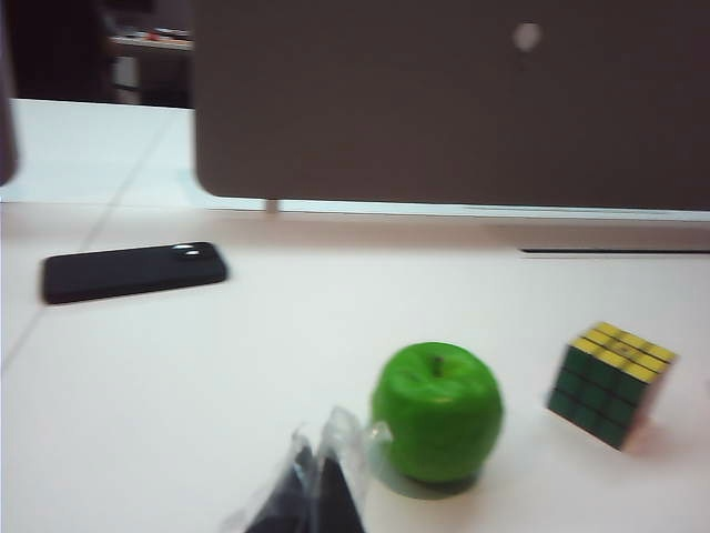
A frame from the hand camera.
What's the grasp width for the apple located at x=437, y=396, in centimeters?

7.3 centimeters.

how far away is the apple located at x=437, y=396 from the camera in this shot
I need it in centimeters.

27.3 centimeters.

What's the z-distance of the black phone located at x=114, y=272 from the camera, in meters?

0.477 meters.

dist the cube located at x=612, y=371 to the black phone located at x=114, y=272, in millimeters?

429 millimeters.

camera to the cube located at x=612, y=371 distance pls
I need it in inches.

13.3 inches.

